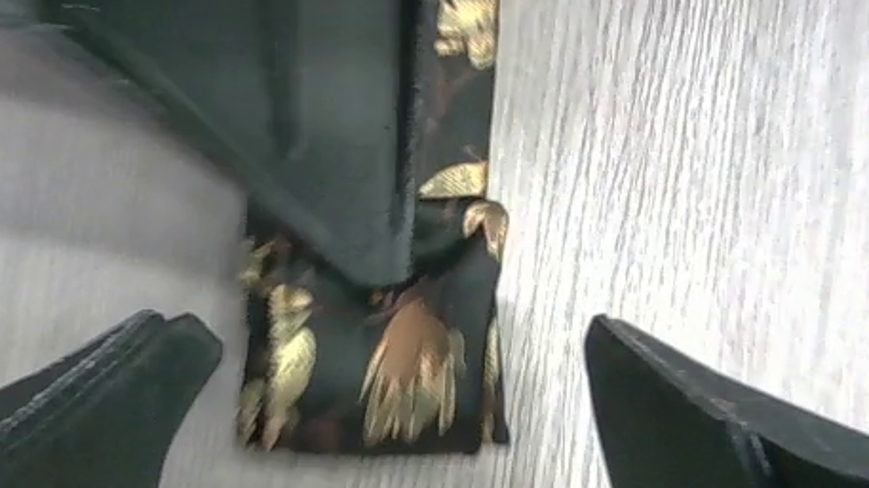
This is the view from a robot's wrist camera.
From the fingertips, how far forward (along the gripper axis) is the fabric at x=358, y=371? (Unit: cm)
1.2
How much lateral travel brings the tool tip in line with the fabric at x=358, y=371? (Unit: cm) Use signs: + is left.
0.7
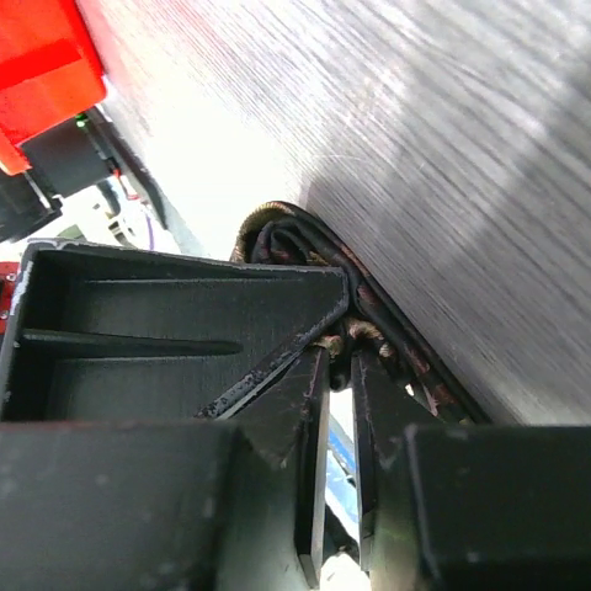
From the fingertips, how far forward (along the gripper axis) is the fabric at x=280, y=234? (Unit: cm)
2.4
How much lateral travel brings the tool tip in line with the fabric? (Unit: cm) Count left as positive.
1.9
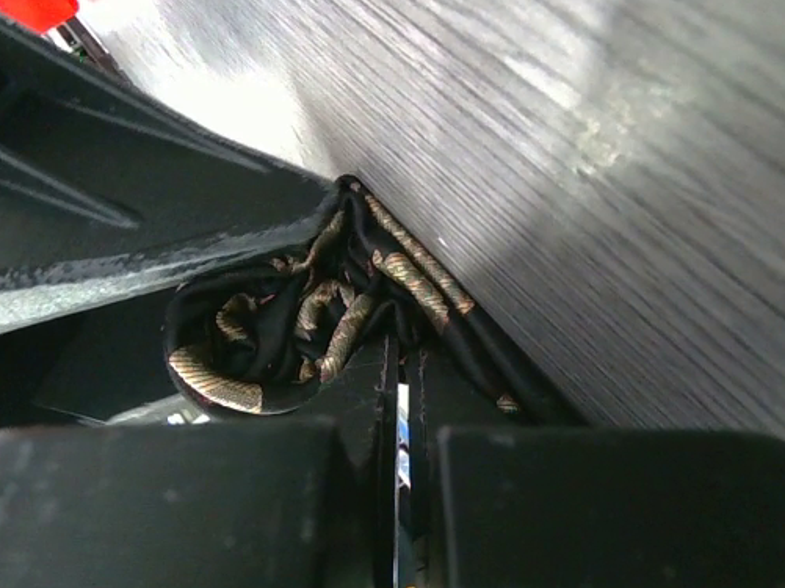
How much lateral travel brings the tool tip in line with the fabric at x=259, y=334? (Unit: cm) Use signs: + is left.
3.1
